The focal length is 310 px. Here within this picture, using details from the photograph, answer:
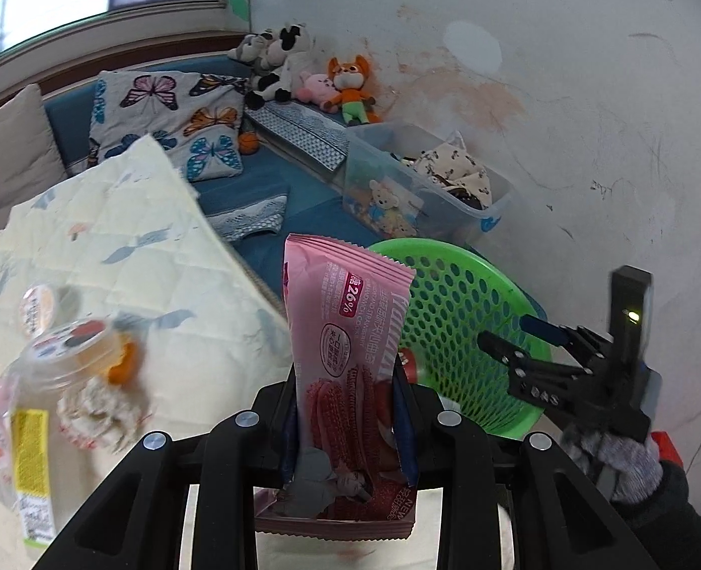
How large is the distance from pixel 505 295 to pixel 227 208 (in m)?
0.75

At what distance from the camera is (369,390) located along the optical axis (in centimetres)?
9.3

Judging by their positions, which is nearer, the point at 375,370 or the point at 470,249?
the point at 375,370

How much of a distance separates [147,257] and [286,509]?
0.988ft

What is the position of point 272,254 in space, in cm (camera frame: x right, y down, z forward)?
(-19.0, -7.5, 73.9)

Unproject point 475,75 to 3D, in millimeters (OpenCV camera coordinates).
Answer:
(364, -604, 693)

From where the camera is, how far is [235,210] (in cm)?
82.2

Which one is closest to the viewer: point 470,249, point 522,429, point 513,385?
point 513,385

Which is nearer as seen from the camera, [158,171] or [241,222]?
[158,171]

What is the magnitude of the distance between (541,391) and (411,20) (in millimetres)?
1063

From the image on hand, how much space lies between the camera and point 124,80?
25.45 inches

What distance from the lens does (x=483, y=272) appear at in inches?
15.55

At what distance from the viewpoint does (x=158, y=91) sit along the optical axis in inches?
29.28

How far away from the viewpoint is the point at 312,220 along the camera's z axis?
2.828ft

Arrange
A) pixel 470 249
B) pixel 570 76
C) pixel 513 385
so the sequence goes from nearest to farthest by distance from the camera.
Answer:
pixel 513 385 < pixel 570 76 < pixel 470 249

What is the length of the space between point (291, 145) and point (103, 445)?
1.07 m

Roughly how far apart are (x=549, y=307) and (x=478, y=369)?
622 mm

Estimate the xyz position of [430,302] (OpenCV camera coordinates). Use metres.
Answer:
(0.119, 0.027, 0.455)

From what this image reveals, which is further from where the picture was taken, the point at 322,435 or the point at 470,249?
the point at 470,249

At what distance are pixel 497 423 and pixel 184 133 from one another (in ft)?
3.71

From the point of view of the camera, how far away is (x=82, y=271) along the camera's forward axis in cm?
24.5

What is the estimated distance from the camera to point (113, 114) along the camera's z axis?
0.67m

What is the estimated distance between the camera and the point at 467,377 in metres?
0.44
